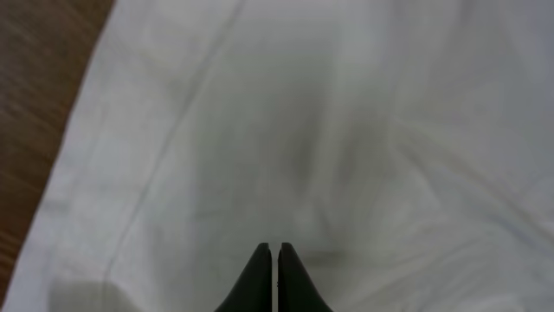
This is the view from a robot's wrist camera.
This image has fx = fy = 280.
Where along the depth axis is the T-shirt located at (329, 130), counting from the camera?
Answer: 13.9 cm
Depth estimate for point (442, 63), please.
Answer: 13.8 cm
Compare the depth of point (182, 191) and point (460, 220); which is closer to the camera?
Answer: point (182, 191)
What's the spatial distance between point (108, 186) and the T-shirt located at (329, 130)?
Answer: 10.5 cm
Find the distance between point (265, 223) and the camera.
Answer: 15.8 cm
